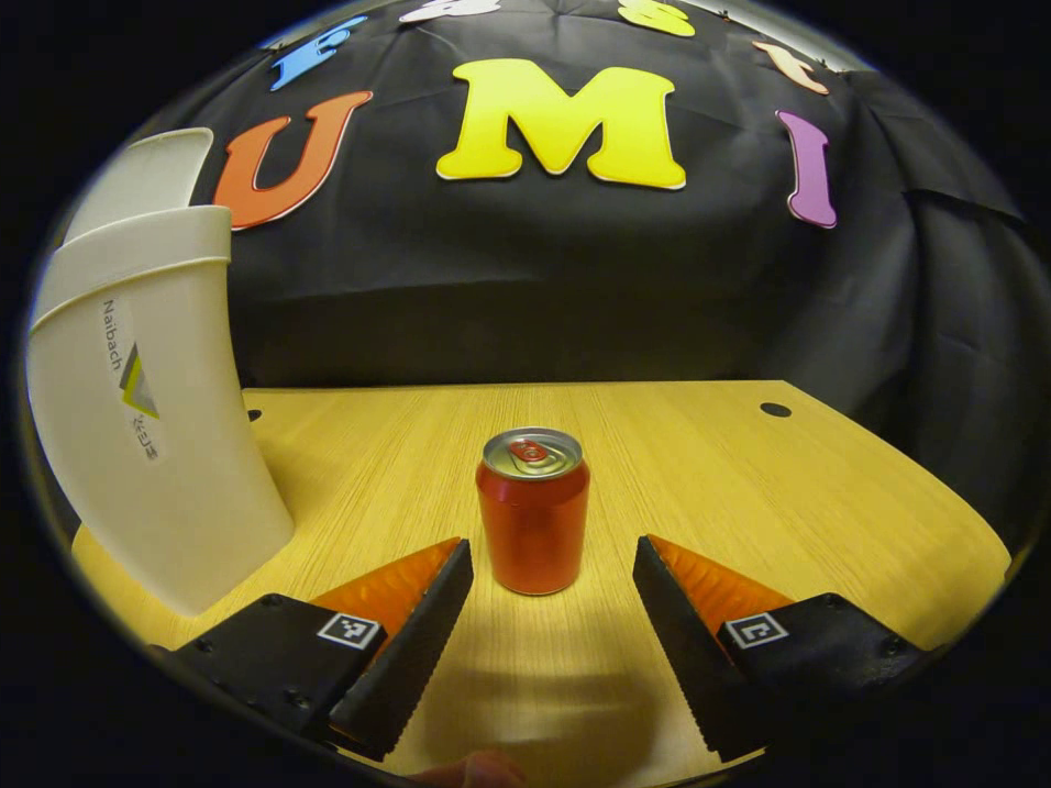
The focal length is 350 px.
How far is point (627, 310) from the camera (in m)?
0.478
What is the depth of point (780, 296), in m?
0.490
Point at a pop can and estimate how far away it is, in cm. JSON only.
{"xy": [532, 511], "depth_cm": 16.1}
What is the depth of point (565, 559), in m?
0.184
